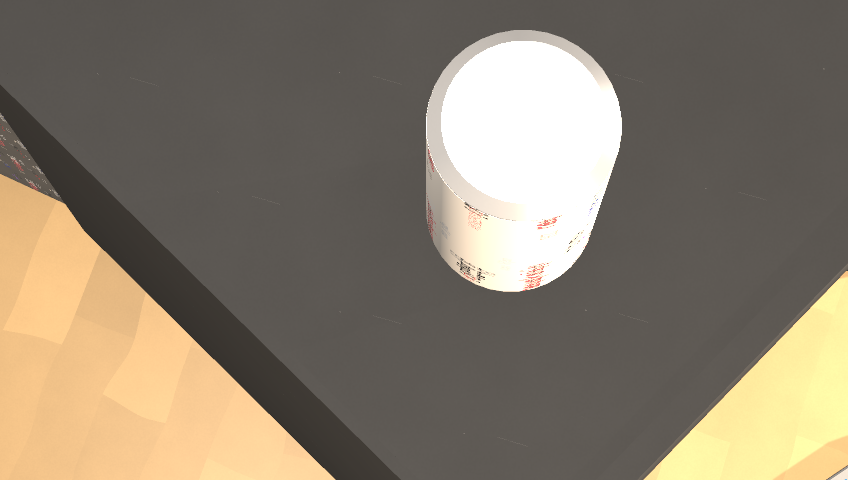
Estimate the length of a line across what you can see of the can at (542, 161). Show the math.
Physical size ≈ 5.1 cm
Endpoints: (426, 161), (614, 161)
Size in the image = 614 − 426 = 188 px
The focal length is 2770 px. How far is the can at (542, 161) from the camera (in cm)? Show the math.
Distance = focal length × physical size ÷ size in the image = 2770 × 5.1 ÷ 188 = 75.1 cm
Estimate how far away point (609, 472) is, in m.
0.864
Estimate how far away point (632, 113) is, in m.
0.884
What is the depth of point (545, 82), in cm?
74.8
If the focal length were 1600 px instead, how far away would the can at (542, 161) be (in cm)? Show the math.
Distance = focal length × physical size ÷ size in the image = 1600 × 5.1 ÷ 188 = 43.4 cm
